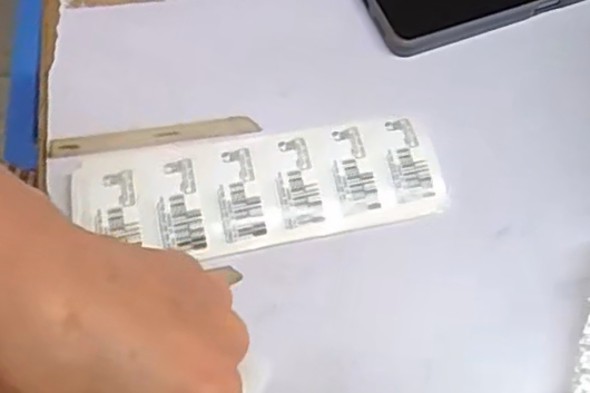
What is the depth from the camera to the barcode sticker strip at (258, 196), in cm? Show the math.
Edges: (72, 217), (439, 166)
Real size parallel to the image plane ≈ 16.4 cm
Apparent size = √((439 − 72)² + (217 − 166)²) = 371 px
Focal length ≈ 680 px
Depth = focal length × real size ÷ apparent size = 680 × 16.4 ÷ 371 = 30.1 cm
